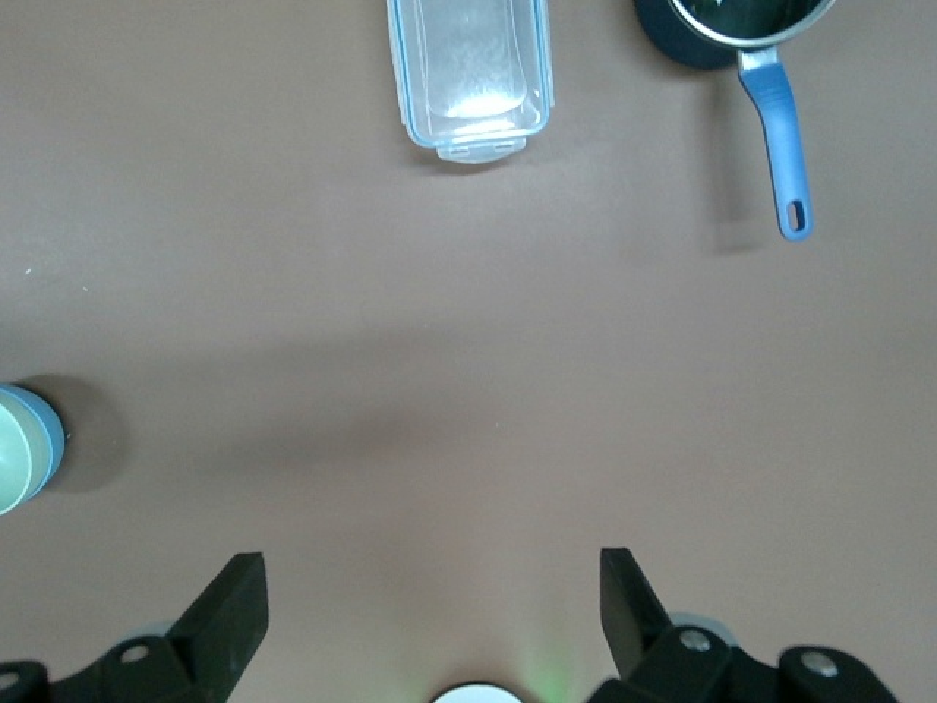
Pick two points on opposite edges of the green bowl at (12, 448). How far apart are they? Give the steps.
Physical size ≈ 10.5 cm
Edges: (32, 393), (32, 497)
Size in the image = 497 - 393 = 104 px
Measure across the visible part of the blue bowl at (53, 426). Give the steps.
Physical size ≈ 10.5 cm
Edges: (32, 393), (32, 497)
Size in the image = 497 - 393 = 104 px
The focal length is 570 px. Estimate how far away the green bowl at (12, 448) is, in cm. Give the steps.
Depth = focal length · physical size / size in the image = 570 · 10.5 / 104 = 57.5 cm
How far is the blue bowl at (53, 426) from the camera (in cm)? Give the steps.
Depth = focal length · physical size / size in the image = 570 · 10.5 / 104 = 57.5 cm
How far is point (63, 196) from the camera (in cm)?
57.9
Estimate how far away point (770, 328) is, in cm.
62.5
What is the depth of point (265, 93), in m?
0.56
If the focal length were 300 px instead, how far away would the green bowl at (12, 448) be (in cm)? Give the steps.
Depth = focal length · physical size / size in the image = 300 · 10.5 / 104 = 30.3 cm
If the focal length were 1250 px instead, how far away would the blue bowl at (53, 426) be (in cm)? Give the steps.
Depth = focal length · physical size / size in the image = 1250 · 10.5 / 104 = 126.2 cm
